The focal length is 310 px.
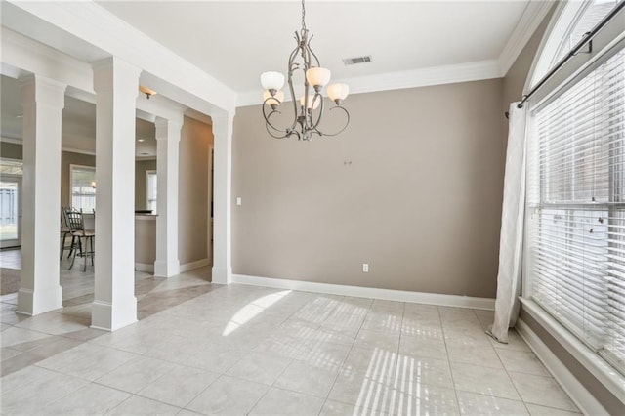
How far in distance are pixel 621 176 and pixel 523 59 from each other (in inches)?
70.3

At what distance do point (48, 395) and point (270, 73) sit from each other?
99.6 inches

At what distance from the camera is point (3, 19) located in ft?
7.37

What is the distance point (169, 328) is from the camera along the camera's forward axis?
116 inches

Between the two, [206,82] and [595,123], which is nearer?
[595,123]

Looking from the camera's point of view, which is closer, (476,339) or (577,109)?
(577,109)

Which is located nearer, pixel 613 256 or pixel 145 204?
pixel 613 256

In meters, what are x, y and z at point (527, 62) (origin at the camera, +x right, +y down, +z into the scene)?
(1.94, -1.31, 2.79)

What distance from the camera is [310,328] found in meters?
2.99

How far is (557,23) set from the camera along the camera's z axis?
89.4 inches

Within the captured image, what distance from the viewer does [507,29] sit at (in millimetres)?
2881

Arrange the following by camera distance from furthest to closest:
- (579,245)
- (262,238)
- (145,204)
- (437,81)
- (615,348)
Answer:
(145,204), (262,238), (437,81), (579,245), (615,348)

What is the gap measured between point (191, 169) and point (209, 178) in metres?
0.48

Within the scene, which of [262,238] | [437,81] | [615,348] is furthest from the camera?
[262,238]

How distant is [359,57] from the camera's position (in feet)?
11.2

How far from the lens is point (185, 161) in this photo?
17.7 ft

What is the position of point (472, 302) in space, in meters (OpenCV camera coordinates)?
(1.85, 1.09, 3.60)

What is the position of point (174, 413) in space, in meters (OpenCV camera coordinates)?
(-0.78, 1.16, 1.75)

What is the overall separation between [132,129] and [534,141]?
12.2ft

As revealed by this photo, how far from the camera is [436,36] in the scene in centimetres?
301

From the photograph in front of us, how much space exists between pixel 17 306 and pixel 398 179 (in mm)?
4605

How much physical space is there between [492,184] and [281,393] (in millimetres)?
3097

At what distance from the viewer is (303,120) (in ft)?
8.10
